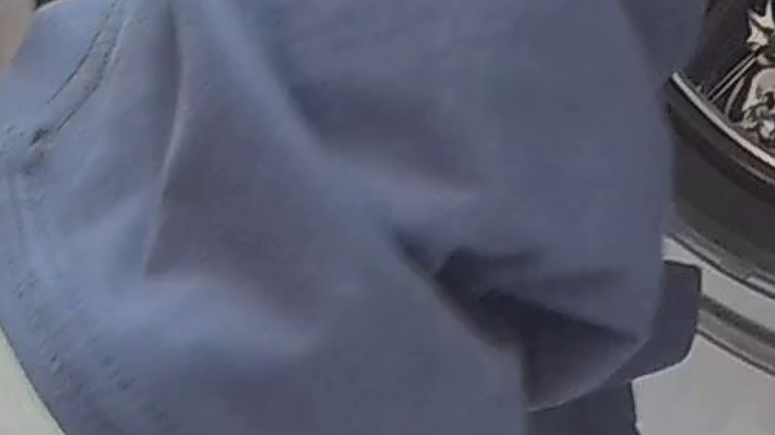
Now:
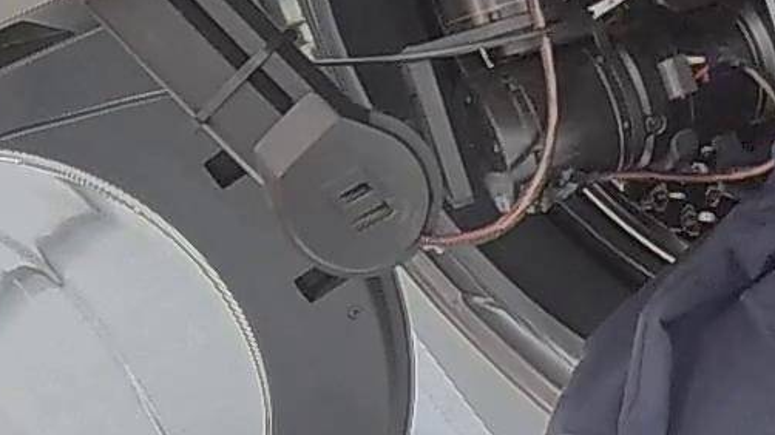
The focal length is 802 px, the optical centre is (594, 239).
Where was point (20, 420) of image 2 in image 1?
hidden
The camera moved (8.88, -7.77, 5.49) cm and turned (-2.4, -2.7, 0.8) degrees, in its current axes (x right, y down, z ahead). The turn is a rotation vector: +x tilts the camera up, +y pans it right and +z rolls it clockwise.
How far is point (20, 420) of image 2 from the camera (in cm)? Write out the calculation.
Same point in image 1: hidden, so can't triangulate
Depth by eye ≈ 36.9 cm
